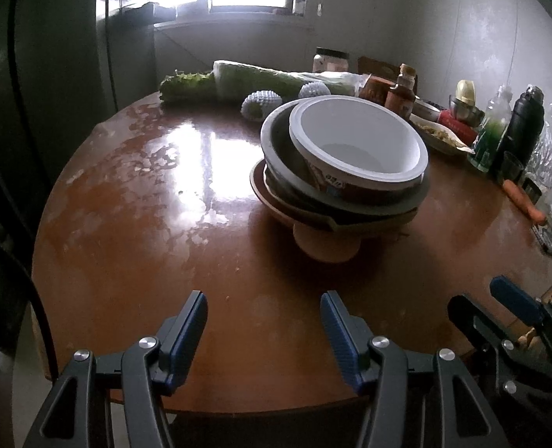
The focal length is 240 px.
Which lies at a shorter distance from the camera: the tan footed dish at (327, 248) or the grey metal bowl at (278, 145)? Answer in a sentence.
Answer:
The closer one is the tan footed dish.
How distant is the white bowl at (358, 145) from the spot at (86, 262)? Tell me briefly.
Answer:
Approximately 26.3cm.
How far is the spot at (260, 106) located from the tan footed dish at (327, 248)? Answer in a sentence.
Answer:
It comes to 27.2cm.
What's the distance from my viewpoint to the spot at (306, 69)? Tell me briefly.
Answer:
Maybe 119.9cm.
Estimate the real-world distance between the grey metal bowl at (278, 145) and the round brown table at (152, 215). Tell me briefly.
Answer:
About 12.5cm, straight-line.
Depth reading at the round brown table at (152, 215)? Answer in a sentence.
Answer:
I'd say 19.3cm.
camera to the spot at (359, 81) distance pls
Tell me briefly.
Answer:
About 41.4cm.
